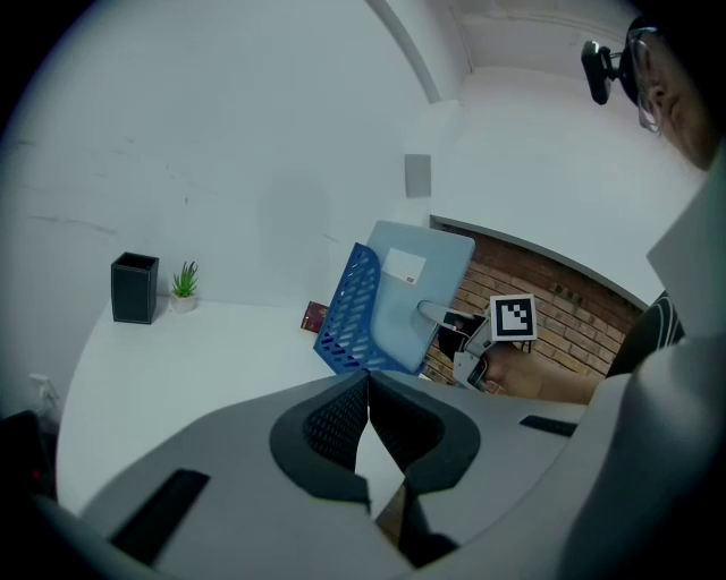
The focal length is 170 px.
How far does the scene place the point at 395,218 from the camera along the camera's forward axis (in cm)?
86.6

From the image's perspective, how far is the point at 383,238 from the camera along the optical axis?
1.222ft

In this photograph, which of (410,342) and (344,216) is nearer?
(410,342)

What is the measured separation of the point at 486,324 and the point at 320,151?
630 mm

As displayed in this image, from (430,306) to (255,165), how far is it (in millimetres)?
536

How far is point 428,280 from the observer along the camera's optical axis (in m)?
0.303

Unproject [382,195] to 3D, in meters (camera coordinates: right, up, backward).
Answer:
(0.088, 0.435, -0.735)

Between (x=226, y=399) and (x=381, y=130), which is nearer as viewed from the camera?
(x=226, y=399)

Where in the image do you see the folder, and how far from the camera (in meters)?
(411, 297), 0.315 meters

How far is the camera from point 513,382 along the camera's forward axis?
198 mm

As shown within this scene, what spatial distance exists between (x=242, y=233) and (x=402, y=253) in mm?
424

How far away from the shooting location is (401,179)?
0.778 meters

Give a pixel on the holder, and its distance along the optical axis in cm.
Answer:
(351, 312), 38.2 cm

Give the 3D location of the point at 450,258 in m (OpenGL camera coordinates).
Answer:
(0.156, 0.054, -0.286)

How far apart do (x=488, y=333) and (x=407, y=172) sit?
2.852ft

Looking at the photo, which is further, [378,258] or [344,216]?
[344,216]

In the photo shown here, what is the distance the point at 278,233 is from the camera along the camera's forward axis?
1.580ft

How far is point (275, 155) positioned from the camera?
0.369m

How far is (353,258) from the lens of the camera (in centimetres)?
39.7
